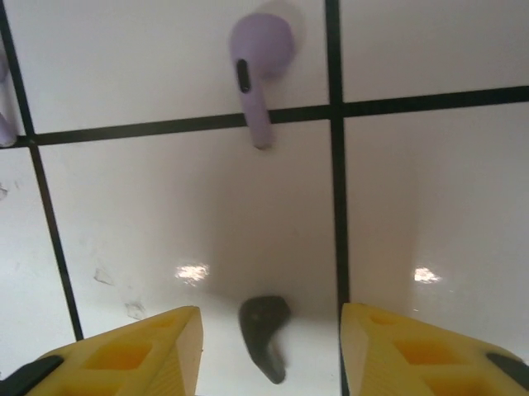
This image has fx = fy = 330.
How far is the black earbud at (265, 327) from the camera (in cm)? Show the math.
True size ≈ 2.6 cm
Endpoints: (265, 295), (265, 374)
Apparent size = 374 - 295 = 79 px
Distance from the camera = focal length × true size / apparent size = 330 × 2.6 / 79 = 10.9 cm
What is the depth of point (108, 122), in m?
0.102
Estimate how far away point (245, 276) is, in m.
0.106
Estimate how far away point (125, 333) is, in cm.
7.4
